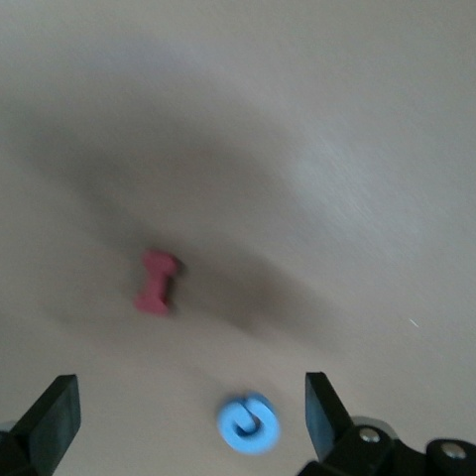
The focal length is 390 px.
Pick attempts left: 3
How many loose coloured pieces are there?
Two pieces.
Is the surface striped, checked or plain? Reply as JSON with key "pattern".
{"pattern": "plain"}
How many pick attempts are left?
There are 3 pick attempts left.
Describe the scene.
A pale, plain surface holds a pinkish-red piece with flared ends and a bright blue curled piece shaped like a letter e. Black gripper fingers reach in from the bottom corners. A soft dark shadow falls across the surface.
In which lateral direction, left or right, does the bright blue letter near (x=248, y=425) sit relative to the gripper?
Right
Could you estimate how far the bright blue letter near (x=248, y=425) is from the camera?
Around 8.1 inches
